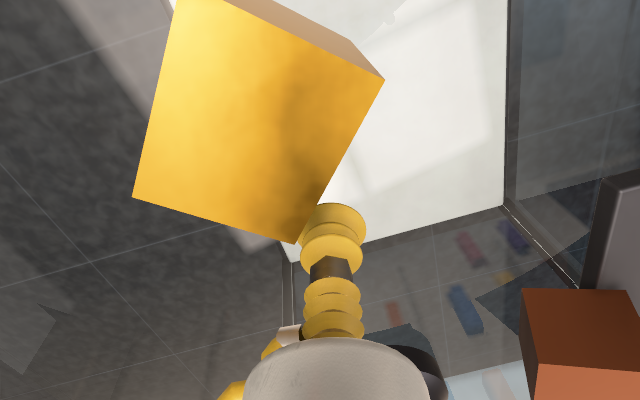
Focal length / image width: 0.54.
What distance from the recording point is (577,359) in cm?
16.6

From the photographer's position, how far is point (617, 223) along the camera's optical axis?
16.5 centimetres

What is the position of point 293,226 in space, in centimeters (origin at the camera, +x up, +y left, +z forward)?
(-0.7, 0.7, 10.1)

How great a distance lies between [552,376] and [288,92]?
0.616 ft

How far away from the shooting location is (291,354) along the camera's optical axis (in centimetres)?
6.7

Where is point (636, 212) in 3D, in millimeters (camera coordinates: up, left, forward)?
(-6, -144, 162)

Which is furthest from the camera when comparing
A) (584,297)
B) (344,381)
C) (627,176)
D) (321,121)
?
(584,297)

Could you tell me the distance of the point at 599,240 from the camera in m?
0.18

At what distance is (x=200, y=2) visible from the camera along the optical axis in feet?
0.22

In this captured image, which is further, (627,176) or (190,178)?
(627,176)

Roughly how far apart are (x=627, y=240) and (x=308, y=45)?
0.613ft

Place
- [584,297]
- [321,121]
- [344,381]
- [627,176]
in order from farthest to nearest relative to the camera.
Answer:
[584,297], [627,176], [321,121], [344,381]

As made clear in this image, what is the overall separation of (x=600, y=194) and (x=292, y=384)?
0.573 feet

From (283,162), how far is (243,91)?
2.0 cm

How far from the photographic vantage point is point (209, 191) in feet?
0.30

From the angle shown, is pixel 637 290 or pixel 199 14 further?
pixel 637 290

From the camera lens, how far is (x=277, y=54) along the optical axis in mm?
75

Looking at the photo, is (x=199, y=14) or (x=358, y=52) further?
(x=358, y=52)

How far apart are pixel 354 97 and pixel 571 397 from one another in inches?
7.79

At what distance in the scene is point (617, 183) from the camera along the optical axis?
0.517 ft

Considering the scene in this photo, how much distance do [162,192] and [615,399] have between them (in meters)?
0.22

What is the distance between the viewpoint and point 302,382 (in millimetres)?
62

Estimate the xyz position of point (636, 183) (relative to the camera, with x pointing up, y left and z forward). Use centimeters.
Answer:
(0.7, -13.8, 15.5)
